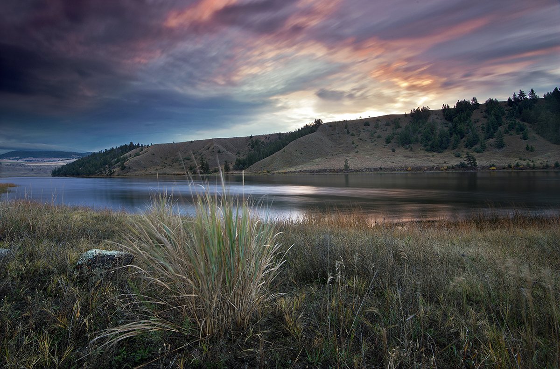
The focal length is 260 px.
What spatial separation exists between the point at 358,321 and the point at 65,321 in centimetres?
293

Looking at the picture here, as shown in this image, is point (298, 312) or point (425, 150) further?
point (425, 150)

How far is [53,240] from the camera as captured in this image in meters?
5.66

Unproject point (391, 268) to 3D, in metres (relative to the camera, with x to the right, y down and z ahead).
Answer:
(1.82, 1.37, 4.23)

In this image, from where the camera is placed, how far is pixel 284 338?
2.50 meters

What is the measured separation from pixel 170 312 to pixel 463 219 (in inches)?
576

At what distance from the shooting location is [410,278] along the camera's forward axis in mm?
3820

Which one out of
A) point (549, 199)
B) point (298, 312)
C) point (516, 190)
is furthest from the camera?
point (516, 190)

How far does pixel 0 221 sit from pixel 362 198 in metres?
22.2

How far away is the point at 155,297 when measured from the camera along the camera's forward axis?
309 centimetres

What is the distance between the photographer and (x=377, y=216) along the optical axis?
47.1ft

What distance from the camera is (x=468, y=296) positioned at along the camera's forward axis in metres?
3.50

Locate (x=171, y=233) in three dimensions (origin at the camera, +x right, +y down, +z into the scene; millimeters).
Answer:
(-1108, 503, 2654)

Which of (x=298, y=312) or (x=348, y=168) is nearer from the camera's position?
(x=298, y=312)

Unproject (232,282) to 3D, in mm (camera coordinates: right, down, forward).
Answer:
(-467, 968, 2562)

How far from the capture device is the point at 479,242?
6.91 m

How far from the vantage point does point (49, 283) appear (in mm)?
3490

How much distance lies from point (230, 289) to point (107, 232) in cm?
641

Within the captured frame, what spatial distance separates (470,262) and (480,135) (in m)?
96.0

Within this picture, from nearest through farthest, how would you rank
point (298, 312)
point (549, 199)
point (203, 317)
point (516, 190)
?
1. point (203, 317)
2. point (298, 312)
3. point (549, 199)
4. point (516, 190)

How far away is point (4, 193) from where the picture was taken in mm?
29094

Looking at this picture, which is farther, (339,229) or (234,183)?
(234,183)

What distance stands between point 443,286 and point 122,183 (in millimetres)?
60594
